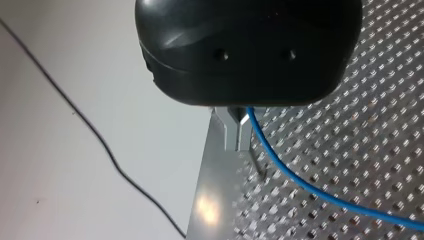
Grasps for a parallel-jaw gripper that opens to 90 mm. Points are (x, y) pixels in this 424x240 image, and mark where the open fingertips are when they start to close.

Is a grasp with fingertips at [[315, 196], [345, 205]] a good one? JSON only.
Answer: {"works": false, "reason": "too_narrow"}

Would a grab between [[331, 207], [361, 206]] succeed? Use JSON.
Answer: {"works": false, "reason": "too_narrow"}

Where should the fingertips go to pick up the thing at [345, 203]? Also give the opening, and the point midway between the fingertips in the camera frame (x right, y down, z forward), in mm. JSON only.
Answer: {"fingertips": [[325, 214], [335, 187]], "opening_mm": 29, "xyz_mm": [114, 71, 302]}

